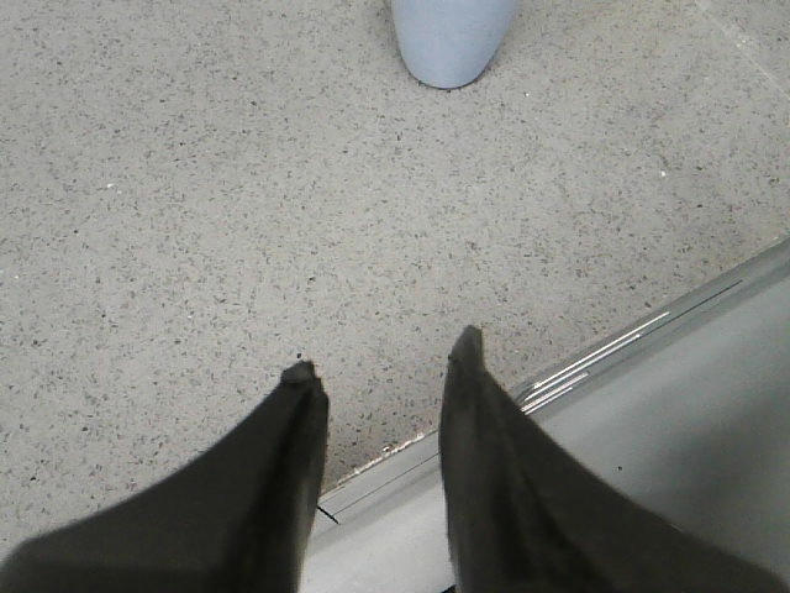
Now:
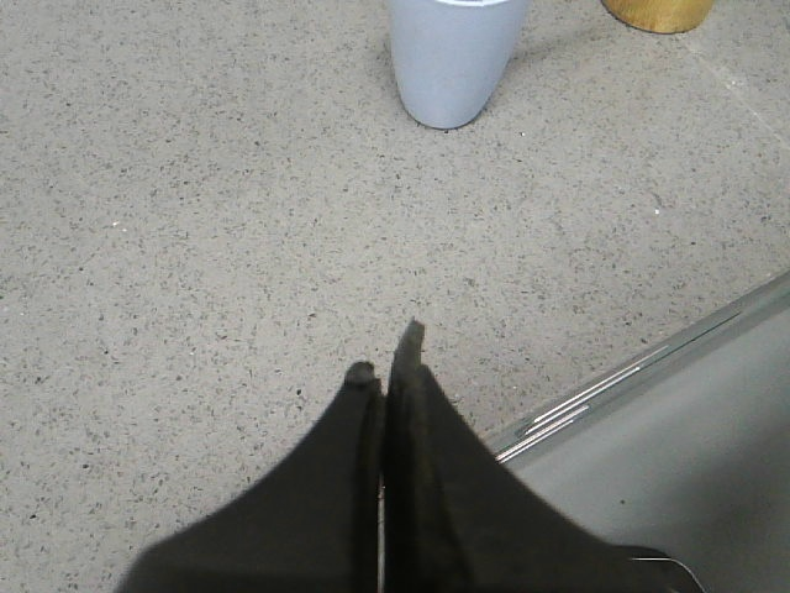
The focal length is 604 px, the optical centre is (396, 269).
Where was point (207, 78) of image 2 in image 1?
[202, 35]
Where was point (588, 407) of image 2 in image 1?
[587, 374]
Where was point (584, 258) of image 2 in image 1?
[588, 221]
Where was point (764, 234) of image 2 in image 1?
[772, 196]
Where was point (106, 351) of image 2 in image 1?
[103, 314]
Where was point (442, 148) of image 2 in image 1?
[444, 109]
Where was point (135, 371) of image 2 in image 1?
[133, 334]
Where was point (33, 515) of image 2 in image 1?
[33, 477]
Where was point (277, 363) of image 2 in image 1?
[276, 327]
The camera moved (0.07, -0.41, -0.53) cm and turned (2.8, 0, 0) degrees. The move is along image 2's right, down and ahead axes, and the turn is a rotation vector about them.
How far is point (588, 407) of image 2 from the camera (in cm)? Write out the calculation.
Same point in image 1: (587, 374)
Lens distortion: small
Corrected for the turn = (587, 374) rotated by (-2.8, 0, 0) degrees = (589, 405)
Shift in y = 405 - 407 = -2 px, too small to triangulate
Estimated depth: about 31.1 cm
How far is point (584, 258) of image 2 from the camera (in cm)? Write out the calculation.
Same point in image 1: (588, 221)
Lens distortion: small
Corrected for the turn = (588, 221) rotated by (-2.8, 0, 0) degrees = (587, 251)
Shift in y = 251 - 258 = -7 px, too small to triangulate
Estimated depth: about 34.7 cm
